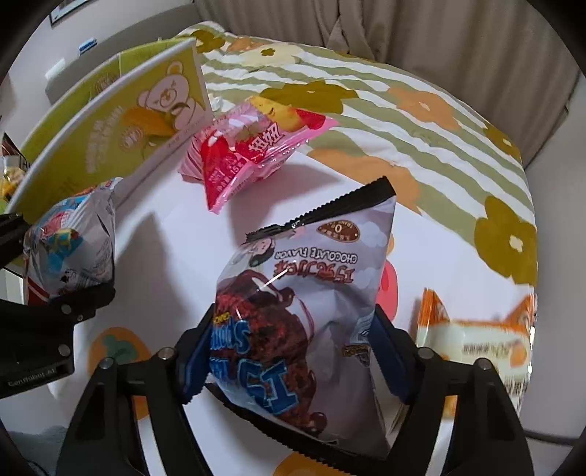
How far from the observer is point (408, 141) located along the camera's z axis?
1.722ft

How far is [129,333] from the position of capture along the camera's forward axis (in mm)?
153

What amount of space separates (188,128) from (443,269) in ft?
1.05

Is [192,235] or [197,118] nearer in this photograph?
[192,235]

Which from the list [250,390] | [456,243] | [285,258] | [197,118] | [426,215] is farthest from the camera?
[426,215]

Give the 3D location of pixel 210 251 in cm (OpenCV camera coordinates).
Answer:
(-7.1, 0.2, 18.4)

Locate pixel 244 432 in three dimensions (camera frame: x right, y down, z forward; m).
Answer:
(-0.038, 0.140, 0.126)

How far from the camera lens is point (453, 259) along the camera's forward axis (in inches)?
6.93

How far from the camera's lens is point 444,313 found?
122 millimetres

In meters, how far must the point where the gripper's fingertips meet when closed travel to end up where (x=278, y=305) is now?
0.05

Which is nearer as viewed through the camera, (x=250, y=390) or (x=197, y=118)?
(x=250, y=390)

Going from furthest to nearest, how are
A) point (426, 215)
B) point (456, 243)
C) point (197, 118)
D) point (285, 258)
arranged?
point (426, 215), point (197, 118), point (456, 243), point (285, 258)

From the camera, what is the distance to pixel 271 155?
6.13 inches

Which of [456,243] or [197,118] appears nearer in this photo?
[456,243]

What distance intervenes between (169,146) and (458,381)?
12.50 inches

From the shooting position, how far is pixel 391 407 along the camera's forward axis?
12.7cm

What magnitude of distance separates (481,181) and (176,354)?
0.75 metres

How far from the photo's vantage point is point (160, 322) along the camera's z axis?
15.9 cm

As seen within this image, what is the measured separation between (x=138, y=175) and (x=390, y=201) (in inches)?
10.21

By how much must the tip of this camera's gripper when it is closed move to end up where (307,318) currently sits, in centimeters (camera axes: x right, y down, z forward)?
(0.4, -1.0, -4.6)

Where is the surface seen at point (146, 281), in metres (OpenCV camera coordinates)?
(-0.135, 0.029, 0.173)

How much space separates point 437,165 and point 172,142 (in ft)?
1.98

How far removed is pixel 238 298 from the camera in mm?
84

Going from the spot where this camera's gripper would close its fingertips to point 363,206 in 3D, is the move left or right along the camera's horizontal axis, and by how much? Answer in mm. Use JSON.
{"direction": "right", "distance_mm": 28}

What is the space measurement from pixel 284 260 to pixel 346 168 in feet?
1.45

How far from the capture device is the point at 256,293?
0.276 ft

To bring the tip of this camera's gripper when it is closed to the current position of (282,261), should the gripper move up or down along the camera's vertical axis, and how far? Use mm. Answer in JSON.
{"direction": "up", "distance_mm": 31}
